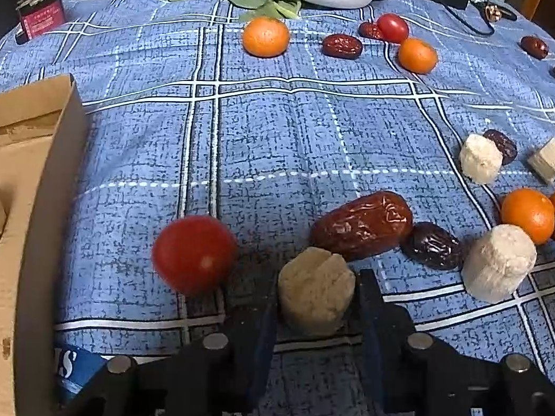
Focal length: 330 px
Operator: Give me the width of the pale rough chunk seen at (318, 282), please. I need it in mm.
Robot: Roughly 27 mm
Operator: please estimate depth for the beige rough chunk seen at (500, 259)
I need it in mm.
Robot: Roughly 116 mm
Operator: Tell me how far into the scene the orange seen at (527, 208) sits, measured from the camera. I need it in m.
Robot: Roughly 0.143 m
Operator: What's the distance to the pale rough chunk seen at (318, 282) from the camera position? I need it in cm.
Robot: Roughly 10.9 cm
